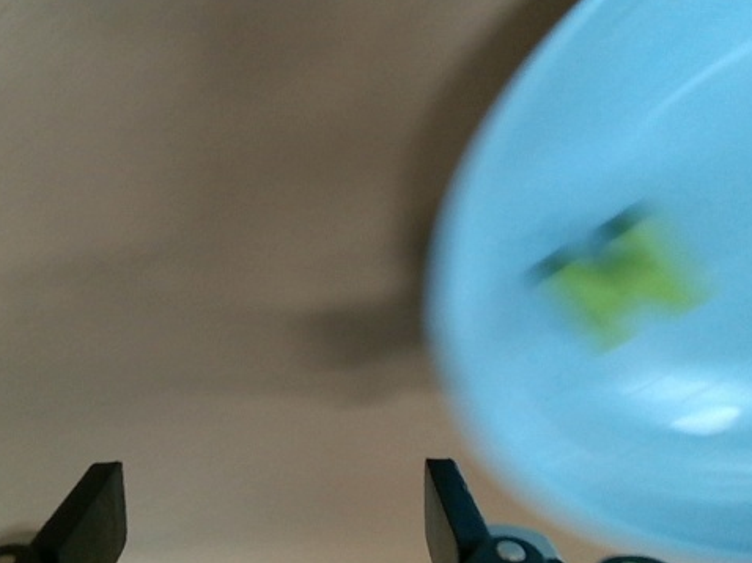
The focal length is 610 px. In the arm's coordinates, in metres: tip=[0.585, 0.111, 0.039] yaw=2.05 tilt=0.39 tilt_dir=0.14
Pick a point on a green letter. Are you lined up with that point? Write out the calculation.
Green letter: at (617, 282)
Spot straight below the gripper: (295, 385)
Offset right in the picture: about 0.087 m
Offset up in the picture: about 0.048 m
Picture right, in the arm's axes = (cos(yaw), sin(yaw)) = (cos(2.05), sin(2.05)) = (-0.461, 0.887)
Picture up, in the arm's axes = (-sin(yaw), cos(yaw)) = (-0.887, -0.461)
Move = offset right * picture right + offset up * picture up = 0.087 * (-0.461, 0.887) + 0.048 * (-0.887, -0.461) = (-0.083, 0.055) m
Goal = tip + move = (0.585, 0.111) + (-0.083, 0.055) = (0.502, 0.166) m
Distance to move = sqrt((-0.083)^2 + 0.055^2) = 0.100 m
Lined up (within 0.02 m)? 0.100 >= 0.02, so no
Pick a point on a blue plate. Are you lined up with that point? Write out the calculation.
Blue plate: at (688, 348)
Spot straight below the gripper: (295, 385)
Offset right in the picture: about 0.112 m
Offset up in the picture: about 0.027 m
Picture right, in the arm's axes = (cos(yaw), sin(yaw)) = (cos(2.05), sin(2.05)) = (-0.461, 0.887)
Picture up, in the arm's axes = (-sin(yaw), cos(yaw)) = (-0.887, -0.461)
Move = offset right * picture right + offset up * picture up = 0.112 * (-0.461, 0.887) + 0.027 * (-0.887, -0.461) = (-0.076, 0.087) m
Goal = tip + move = (0.585, 0.111) + (-0.076, 0.087) = (0.509, 0.198) m
Distance to move = sqrt((-0.076)^2 + 0.087^2) = 0.116 m
Lined up (within 0.02 m)? 0.116 >= 0.02, so no
